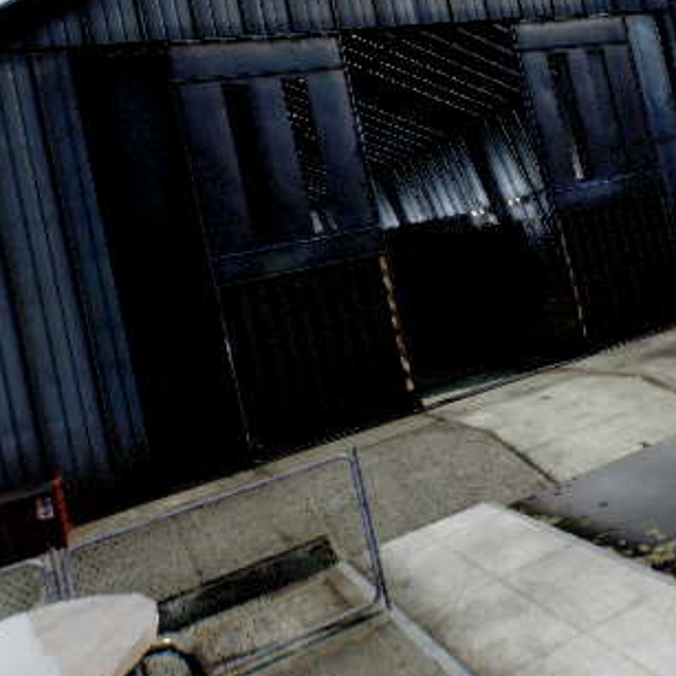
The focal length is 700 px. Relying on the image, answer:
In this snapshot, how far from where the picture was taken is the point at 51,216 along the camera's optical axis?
1649cm

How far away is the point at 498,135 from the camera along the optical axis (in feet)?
121

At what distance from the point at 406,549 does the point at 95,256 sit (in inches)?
386

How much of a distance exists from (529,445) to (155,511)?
800 cm

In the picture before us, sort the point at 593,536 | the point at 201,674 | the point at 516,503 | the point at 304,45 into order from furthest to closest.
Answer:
the point at 304,45
the point at 516,503
the point at 593,536
the point at 201,674

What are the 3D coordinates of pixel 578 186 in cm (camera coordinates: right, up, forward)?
(747, 475, 2076)

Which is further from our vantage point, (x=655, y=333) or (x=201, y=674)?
(x=655, y=333)

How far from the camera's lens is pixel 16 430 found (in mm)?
16444

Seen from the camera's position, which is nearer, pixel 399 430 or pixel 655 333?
pixel 399 430

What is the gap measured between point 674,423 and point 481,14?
13018mm

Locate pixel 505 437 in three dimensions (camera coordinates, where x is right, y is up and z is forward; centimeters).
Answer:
(361, -202, 1518)

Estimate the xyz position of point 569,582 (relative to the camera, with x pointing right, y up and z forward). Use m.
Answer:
(3.03, -3.09, 9.42)

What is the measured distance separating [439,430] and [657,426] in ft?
15.8

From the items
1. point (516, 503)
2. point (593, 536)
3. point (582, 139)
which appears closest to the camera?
point (593, 536)

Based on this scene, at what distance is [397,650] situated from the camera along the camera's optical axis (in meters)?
9.05

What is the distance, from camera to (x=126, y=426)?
17.1 m

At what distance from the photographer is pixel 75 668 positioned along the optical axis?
3.83 m

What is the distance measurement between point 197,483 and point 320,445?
2974 millimetres

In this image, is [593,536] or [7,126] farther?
[7,126]

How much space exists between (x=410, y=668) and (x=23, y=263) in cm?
1224

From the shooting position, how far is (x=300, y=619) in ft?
34.6

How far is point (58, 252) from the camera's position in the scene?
16560 mm

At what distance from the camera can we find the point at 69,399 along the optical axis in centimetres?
1675
